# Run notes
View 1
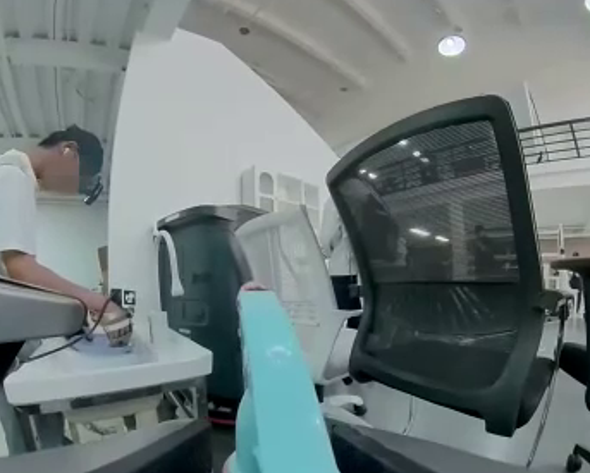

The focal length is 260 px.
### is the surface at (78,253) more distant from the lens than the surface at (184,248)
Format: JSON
{"result": true}

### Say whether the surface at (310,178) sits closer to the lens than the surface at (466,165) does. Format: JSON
{"result": false}

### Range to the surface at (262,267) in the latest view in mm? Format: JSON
{"result_mm": 1009}

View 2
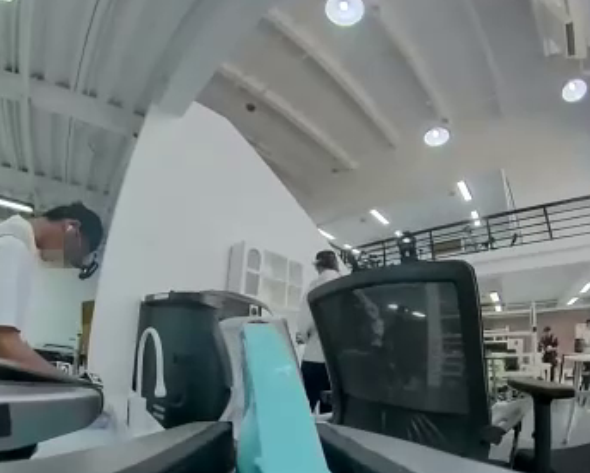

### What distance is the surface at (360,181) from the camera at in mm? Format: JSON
{"result_mm": 6783}

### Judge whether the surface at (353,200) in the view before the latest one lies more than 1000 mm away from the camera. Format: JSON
{"result": false}

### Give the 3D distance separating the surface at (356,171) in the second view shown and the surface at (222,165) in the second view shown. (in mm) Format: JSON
{"result_mm": 4561}

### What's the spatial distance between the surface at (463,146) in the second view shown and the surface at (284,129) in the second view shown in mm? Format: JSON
{"result_mm": 3909}

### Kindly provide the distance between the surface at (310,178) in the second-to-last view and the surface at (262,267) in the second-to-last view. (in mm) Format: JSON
{"result_mm": 2625}

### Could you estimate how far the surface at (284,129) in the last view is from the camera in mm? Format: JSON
{"result_mm": 6227}

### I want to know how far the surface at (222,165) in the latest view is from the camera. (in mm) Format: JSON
{"result_mm": 3138}

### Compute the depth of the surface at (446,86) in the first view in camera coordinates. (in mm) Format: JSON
{"result_mm": 4896}

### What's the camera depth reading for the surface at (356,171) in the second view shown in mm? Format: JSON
{"result_mm": 6890}

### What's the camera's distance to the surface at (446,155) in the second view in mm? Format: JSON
{"result_mm": 5391}

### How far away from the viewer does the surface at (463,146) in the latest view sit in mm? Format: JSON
{"result_mm": 5119}

